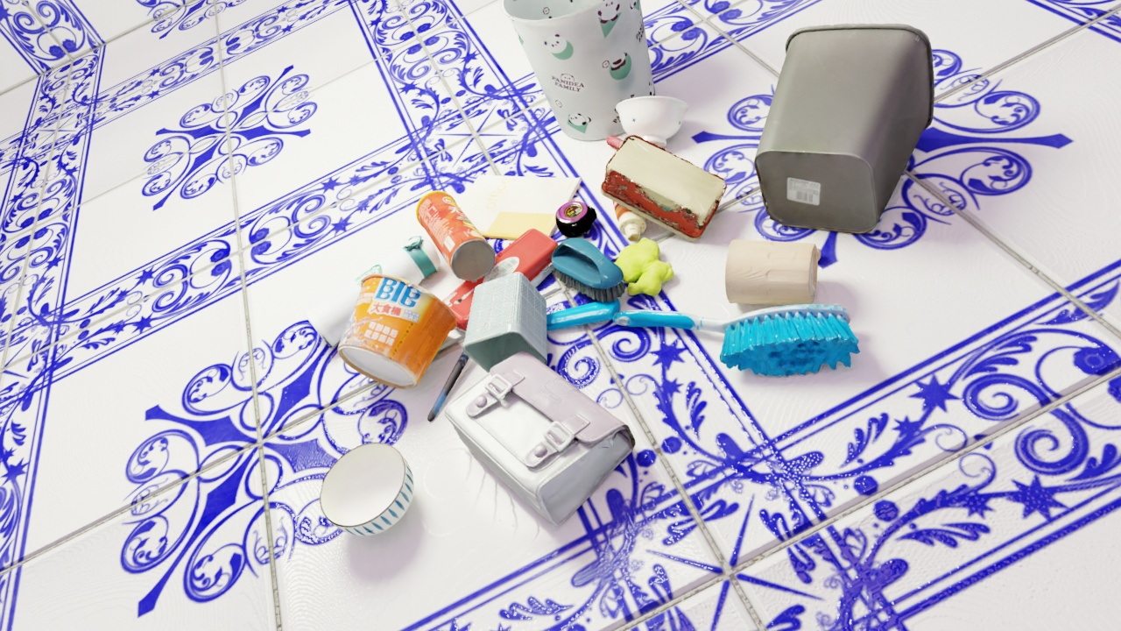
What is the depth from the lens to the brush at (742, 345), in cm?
101.4
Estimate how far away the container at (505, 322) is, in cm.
110.0
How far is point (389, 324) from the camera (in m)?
1.080
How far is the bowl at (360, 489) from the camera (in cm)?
100.5
